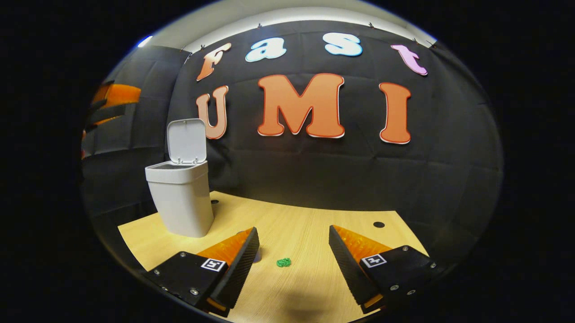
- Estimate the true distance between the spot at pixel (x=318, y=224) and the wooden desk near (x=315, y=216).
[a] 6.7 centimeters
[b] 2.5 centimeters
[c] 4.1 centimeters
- a
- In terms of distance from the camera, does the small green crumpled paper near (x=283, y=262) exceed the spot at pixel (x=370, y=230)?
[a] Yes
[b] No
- b
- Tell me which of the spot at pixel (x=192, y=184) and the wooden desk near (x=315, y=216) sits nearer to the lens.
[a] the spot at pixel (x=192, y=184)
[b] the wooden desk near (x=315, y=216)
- a
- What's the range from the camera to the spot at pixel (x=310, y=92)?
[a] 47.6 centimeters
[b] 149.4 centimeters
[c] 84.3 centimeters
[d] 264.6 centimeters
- a
